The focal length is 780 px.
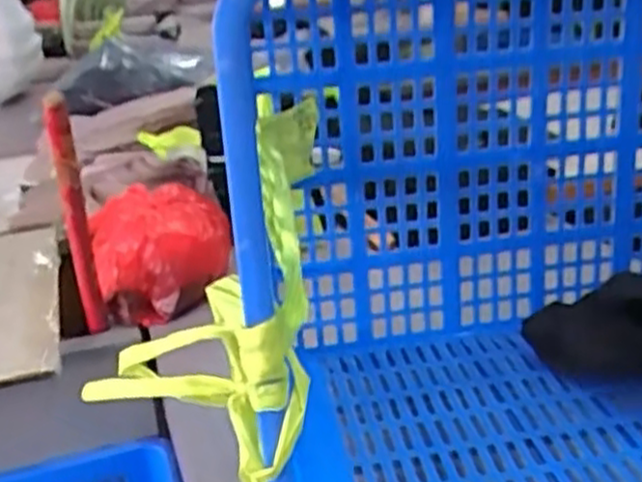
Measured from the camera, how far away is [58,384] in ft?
2.823

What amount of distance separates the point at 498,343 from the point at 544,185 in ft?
0.549

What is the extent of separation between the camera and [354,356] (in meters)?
0.787

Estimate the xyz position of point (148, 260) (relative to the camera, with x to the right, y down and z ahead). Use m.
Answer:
(-0.202, 0.023, 0.919)

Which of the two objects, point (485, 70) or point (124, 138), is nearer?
point (485, 70)

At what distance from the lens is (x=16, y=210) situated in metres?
1.307

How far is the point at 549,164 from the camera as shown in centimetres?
77.1

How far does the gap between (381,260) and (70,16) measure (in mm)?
2012

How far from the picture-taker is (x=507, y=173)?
0.772 m

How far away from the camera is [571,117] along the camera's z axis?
0.757 m

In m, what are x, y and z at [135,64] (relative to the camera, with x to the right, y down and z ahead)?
(-0.432, -0.412, 1.826)

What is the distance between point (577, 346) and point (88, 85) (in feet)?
4.588

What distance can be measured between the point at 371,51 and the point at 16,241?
68.5 cm

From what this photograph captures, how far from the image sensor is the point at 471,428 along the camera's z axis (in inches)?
26.41

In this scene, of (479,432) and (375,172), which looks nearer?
(479,432)

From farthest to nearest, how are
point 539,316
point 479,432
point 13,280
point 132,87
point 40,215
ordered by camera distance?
point 132,87, point 40,215, point 13,280, point 539,316, point 479,432

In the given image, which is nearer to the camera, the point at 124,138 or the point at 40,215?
the point at 40,215

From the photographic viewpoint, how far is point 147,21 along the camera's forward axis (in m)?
2.509

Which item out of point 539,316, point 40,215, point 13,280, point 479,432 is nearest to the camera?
point 479,432

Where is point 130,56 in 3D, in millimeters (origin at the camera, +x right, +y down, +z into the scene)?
(-452, -439, 1862)

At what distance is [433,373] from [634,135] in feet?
1.033

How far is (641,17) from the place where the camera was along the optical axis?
0.791m

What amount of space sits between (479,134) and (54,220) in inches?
29.37
